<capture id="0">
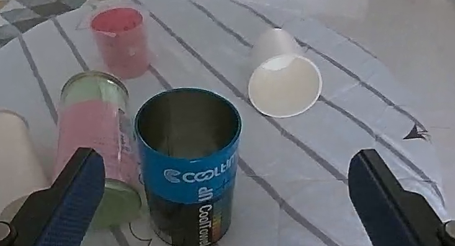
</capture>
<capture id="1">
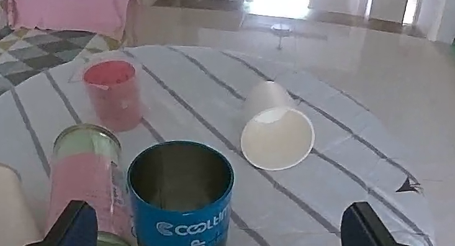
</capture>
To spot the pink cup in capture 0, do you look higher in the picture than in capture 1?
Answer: yes
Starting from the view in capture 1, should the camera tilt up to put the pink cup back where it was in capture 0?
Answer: no
